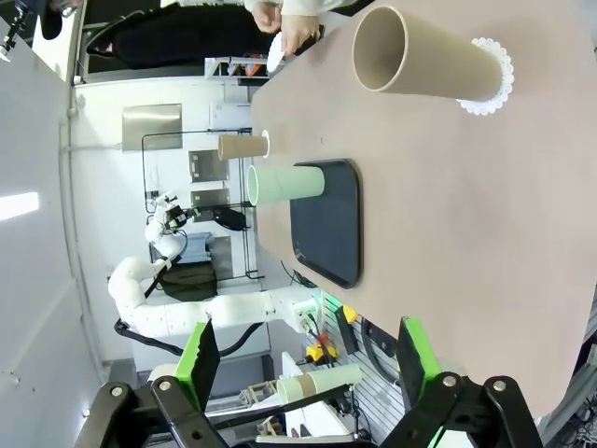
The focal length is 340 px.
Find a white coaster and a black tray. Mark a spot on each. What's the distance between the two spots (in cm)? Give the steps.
White coaster: at (479, 107), depth ≈ 34.8 cm
Black tray: at (326, 224), depth ≈ 76.2 cm
Offset in the image plane ≈ 20.5 cm
Depth offset = 76.2 - 34.8 = 41.4 cm
Total distance = √(offset in the image plane² + depth offset²) = √(20.5² + 41.4²) = 46.2 cm
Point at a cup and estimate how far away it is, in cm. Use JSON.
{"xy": [388, 37], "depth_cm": 30.3}
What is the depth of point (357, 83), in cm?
58.1
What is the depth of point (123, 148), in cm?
388.9
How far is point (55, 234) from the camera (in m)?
3.277
